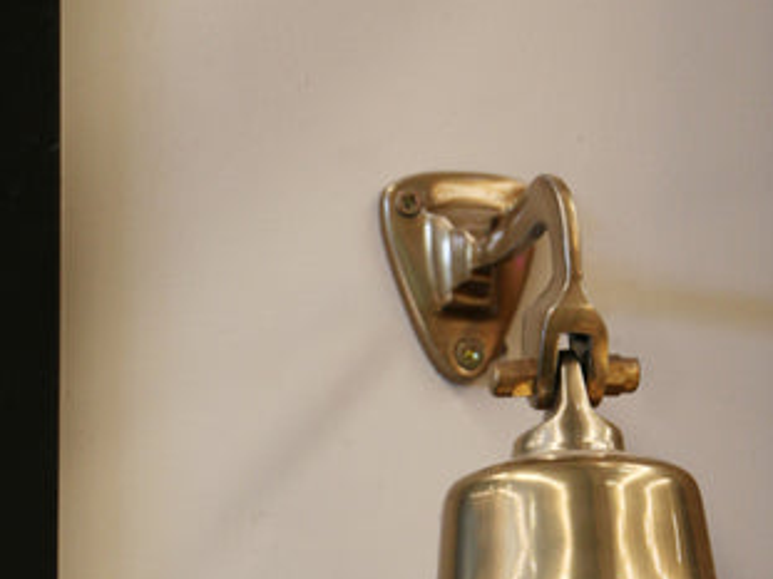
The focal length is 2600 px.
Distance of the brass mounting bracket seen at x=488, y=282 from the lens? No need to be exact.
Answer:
0.93m.
